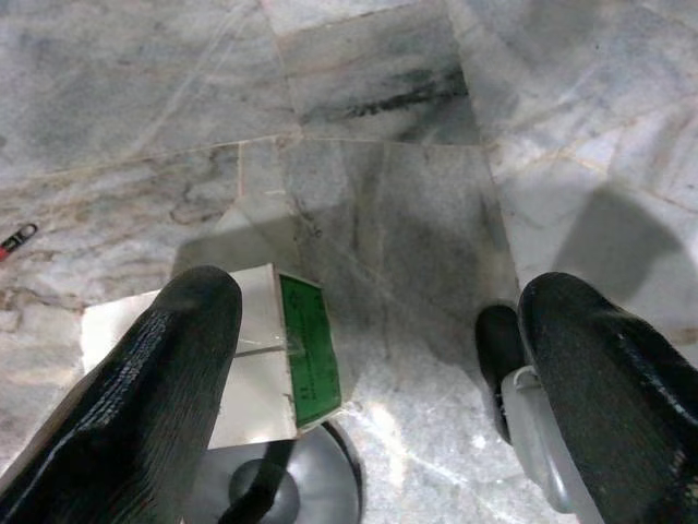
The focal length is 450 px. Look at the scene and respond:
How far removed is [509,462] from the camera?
2.085 feet

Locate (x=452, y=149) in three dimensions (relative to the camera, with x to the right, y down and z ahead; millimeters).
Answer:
(152, -171, 678)

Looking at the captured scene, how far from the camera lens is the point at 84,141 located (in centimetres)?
82.8

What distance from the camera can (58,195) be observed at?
83.6cm

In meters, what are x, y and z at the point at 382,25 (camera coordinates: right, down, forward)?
(0.049, -0.376, 0.708)

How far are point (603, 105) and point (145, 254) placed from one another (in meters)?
0.78

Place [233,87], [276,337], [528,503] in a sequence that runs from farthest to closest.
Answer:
[233,87], [528,503], [276,337]

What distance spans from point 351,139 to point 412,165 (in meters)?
0.11

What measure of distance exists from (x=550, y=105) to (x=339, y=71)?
328 mm

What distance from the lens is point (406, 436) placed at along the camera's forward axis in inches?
26.37

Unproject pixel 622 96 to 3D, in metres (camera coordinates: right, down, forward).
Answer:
(0.391, -0.239, 0.640)

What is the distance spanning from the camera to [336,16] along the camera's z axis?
72.4cm

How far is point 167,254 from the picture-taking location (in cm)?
77.8

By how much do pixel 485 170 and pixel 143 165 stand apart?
58.9cm

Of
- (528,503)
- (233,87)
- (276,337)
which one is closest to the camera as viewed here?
(276,337)

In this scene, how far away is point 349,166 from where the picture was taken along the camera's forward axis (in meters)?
0.71

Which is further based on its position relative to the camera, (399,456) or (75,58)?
(75,58)

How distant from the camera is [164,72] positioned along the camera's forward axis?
79.4 cm

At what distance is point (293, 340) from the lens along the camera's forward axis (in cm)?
55.5

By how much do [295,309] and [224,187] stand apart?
0.30 metres

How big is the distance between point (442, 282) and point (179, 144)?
1.672ft

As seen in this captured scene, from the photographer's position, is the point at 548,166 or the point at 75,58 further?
the point at 75,58
